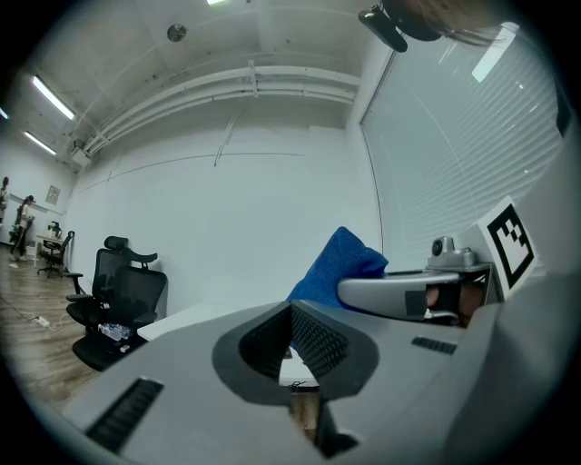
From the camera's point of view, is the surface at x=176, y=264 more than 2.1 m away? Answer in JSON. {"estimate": false}
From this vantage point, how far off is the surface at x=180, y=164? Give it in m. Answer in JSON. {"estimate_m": 1.210}
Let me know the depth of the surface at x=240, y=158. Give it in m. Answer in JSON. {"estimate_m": 1.222}
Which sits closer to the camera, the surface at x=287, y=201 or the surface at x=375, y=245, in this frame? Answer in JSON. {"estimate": "surface at x=375, y=245"}
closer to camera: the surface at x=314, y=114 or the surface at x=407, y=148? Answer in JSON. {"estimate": "surface at x=407, y=148"}
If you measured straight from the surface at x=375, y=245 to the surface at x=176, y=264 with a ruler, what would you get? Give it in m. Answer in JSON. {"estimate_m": 1.572}
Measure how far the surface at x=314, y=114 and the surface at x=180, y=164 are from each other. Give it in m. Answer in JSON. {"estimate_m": 1.731}
